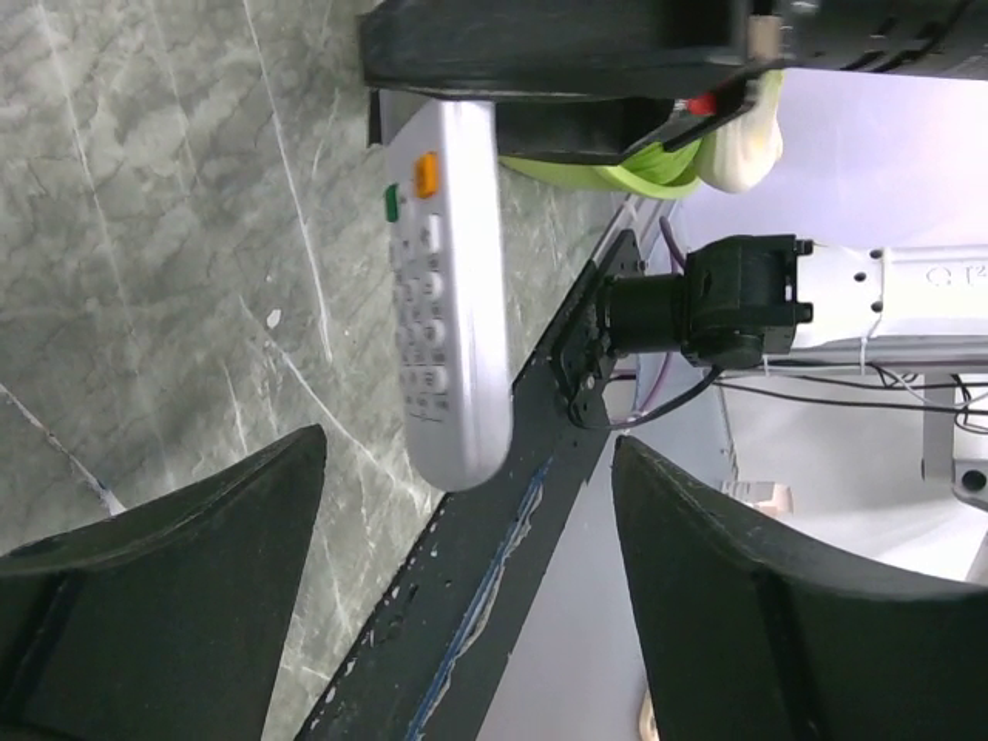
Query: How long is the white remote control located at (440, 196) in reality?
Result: 4 inches
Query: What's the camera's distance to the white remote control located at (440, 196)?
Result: 6 inches
